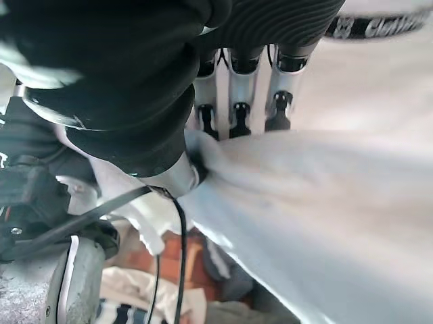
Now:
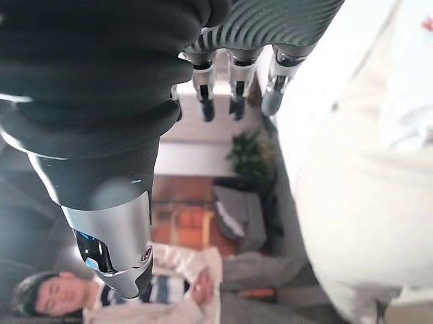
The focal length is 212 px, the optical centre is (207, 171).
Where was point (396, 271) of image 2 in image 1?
out of view
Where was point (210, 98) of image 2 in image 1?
moved
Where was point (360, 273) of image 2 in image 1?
out of view
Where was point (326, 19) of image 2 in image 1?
on the gripper
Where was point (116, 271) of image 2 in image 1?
on the gripper
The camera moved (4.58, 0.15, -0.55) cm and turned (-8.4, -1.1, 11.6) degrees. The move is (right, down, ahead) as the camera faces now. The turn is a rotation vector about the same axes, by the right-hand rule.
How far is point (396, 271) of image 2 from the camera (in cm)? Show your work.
Match in image 1: out of view, so can't triangulate
Depth ≈ 47.7 cm
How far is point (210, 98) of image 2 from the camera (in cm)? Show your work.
Match in image 1: it moved, so can't triangulate
Depth ≈ 16.4 cm
